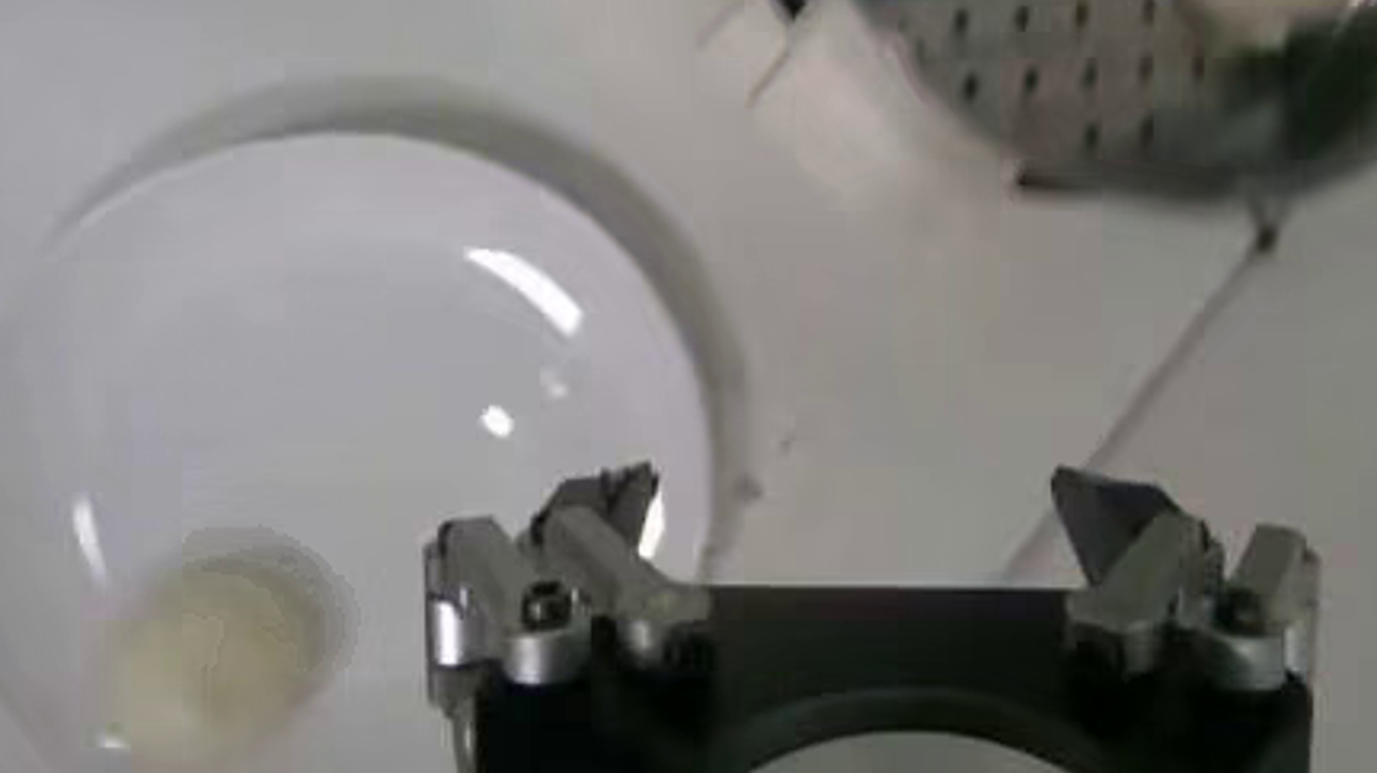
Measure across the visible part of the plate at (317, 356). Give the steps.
Real span ≈ 31.3 cm
Edge pixels: (51, 754), (565, 203)
Apparent span = √((565 − 51)² + (754 − 203)²) = 754 px
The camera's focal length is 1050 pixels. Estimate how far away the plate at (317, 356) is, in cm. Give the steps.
Distance = focal length × real span ÷ apparent span = 1050 × 31.3 ÷ 754 = 43.6 cm
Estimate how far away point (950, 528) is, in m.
0.569
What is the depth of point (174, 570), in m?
0.450
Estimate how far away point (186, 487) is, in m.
0.448
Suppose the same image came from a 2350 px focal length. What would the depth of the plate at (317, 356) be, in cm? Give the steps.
Distance = focal length × real span ÷ apparent span = 2350 × 31.3 ÷ 754 = 97.6 cm
